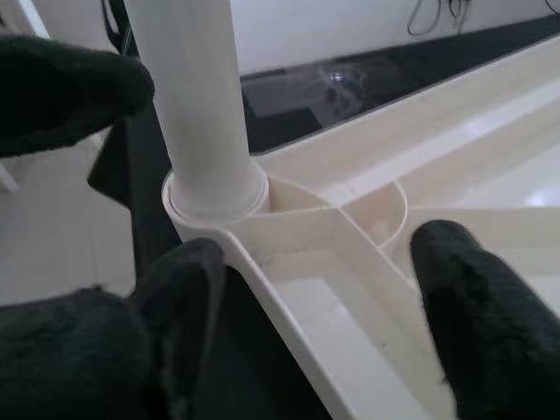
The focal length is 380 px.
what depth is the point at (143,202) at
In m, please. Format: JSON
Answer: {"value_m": 0.23}
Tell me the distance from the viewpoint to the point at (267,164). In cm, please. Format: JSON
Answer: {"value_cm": 22}
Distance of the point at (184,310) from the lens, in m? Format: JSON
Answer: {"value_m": 0.08}
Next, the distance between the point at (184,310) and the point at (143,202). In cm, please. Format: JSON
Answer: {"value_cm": 17}
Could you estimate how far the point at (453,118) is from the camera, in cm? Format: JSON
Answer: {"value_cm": 28}
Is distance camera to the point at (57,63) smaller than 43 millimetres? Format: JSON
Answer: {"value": false}
